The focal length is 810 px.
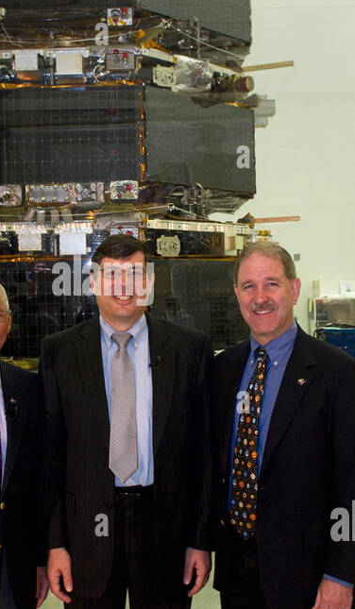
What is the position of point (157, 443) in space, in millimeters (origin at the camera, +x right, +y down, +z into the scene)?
(-68, 459, 2688)

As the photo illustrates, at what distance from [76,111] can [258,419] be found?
289cm

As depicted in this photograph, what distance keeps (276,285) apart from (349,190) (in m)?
5.76

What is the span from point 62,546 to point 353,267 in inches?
239

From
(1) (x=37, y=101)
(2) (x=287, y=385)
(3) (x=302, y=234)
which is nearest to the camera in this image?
(2) (x=287, y=385)

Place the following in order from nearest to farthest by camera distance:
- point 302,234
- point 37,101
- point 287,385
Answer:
point 287,385, point 37,101, point 302,234

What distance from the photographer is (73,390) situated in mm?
2715

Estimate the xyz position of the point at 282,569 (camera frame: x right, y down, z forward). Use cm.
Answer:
(32, 82, 254)

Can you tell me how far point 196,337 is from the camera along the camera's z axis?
9.34 ft

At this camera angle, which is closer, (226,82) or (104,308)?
(104,308)

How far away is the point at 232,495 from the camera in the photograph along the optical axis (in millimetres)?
2713

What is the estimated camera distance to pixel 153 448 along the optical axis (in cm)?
270

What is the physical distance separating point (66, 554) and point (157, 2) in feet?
11.7

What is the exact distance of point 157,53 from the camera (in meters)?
5.14

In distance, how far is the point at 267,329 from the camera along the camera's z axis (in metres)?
2.62

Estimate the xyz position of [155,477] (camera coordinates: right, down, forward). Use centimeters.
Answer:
(-7, 57, 268)

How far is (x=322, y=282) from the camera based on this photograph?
8237 millimetres

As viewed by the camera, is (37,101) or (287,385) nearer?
(287,385)

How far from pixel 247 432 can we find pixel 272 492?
214mm

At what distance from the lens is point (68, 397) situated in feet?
8.91

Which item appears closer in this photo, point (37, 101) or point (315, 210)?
point (37, 101)

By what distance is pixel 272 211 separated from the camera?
8.76 meters

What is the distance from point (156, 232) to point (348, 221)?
3.74m
